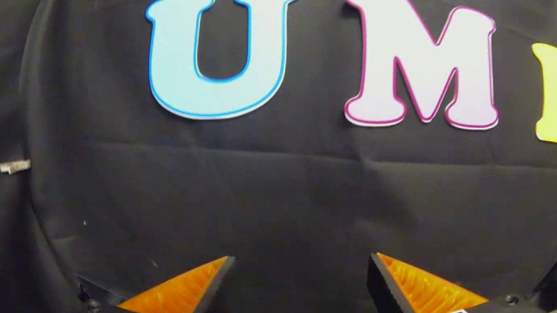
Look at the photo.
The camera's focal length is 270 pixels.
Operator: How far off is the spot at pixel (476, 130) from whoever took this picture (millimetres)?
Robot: Approximately 498 millimetres.
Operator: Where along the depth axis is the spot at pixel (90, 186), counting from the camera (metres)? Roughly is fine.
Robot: Around 0.63 metres.
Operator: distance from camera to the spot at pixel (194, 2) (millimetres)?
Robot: 512 millimetres or so.
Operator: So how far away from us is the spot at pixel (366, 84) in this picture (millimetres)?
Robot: About 506 millimetres.
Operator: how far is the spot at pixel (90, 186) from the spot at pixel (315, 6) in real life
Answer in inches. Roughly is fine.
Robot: I get 31 inches.
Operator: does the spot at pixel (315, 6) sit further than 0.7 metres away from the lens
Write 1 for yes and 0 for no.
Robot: 0
